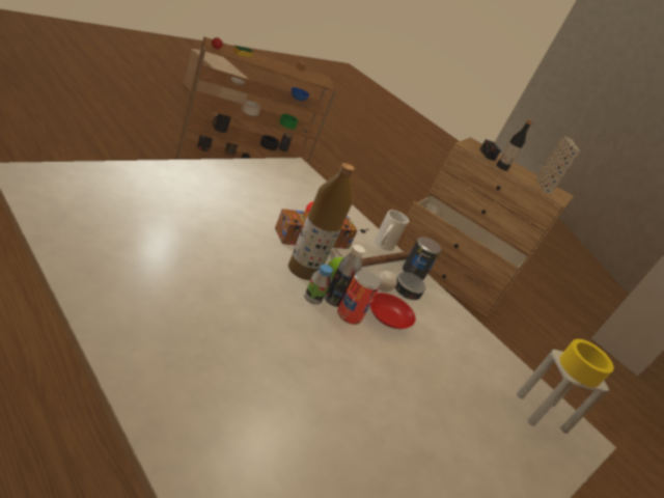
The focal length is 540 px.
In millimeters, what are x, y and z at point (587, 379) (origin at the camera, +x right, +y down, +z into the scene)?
(546, 278, 1143)

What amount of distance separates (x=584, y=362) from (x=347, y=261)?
0.556 meters

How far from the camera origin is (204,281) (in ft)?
3.983

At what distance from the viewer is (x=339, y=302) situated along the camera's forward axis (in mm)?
1307

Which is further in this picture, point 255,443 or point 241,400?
point 241,400

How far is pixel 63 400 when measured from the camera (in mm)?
1892

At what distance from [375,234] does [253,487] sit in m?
0.962

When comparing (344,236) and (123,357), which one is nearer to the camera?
(123,357)

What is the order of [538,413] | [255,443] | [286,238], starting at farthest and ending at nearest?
[286,238] → [538,413] → [255,443]

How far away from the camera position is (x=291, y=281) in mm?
1331

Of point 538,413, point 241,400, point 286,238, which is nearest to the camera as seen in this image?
point 241,400

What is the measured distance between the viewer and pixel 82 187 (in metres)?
1.331

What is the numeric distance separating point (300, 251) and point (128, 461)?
104.8 cm

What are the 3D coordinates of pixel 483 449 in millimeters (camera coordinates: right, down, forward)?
(315, 416, 1110)

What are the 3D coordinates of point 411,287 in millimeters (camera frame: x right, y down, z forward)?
(214, 105, 1443)

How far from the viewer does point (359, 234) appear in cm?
164.5

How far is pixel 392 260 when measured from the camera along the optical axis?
1.566 meters

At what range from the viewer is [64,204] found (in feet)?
4.107

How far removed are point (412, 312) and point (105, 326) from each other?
28.59 inches

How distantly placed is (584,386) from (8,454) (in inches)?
66.24

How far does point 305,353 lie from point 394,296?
0.346 metres

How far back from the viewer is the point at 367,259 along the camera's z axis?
1497 mm

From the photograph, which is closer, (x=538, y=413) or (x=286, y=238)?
(x=538, y=413)
